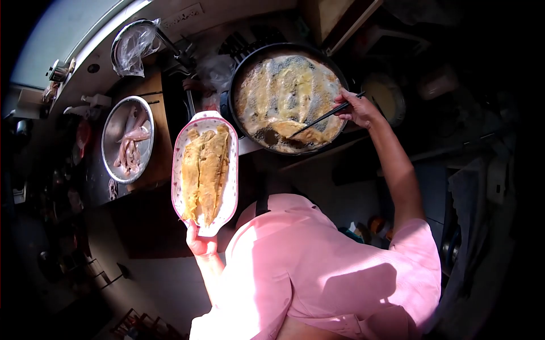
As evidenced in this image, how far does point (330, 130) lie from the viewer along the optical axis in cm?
51.6

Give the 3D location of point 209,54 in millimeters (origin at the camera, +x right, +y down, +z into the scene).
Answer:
(-218, -486, 601)

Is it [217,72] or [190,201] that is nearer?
[190,201]

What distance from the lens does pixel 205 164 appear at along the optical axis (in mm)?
395

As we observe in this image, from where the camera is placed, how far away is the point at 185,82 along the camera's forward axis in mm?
644

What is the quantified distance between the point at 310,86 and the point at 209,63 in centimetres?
41.8

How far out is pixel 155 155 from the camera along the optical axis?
0.66 metres

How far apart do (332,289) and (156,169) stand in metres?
0.76

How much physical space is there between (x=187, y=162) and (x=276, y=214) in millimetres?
247

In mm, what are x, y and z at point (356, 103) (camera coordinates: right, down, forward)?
(233, -160, 359)

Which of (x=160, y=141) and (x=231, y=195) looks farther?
(x=160, y=141)

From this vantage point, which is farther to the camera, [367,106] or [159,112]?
[159,112]

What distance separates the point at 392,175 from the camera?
323 mm

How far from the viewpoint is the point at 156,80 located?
616 millimetres

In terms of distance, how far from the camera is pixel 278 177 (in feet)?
3.75

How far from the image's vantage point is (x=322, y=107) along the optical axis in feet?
1.68

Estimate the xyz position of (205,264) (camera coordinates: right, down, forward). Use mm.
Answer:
(-143, 247, 386)

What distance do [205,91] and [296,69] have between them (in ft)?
1.37

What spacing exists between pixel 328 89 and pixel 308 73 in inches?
3.36

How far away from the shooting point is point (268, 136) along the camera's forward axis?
533 mm

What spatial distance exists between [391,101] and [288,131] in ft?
1.67
